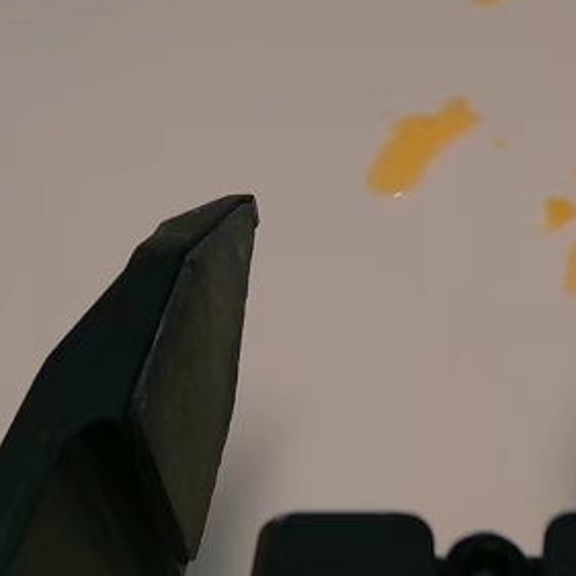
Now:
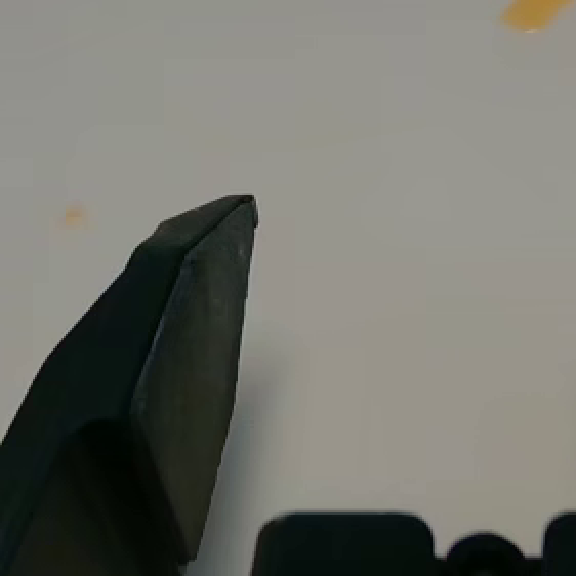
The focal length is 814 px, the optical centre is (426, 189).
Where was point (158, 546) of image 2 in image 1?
on the gripper
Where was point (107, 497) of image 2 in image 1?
on the gripper
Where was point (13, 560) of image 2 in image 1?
on the gripper
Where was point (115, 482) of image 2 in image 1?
on the gripper
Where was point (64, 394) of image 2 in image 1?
on the gripper
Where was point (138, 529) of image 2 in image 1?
on the gripper
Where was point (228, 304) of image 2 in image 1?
on the gripper
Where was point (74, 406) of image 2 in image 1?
on the gripper
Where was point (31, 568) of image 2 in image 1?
on the gripper
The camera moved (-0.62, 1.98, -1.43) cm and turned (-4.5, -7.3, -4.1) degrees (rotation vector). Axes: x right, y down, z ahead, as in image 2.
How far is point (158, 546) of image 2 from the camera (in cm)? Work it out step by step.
Same point in image 1: it moves with the camera, so can't triangulate
Depth by eye ≈ 8.4 cm
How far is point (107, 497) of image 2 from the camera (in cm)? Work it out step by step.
Same point in image 1: it moves with the camera, so can't triangulate
Depth by eye ≈ 7.7 cm
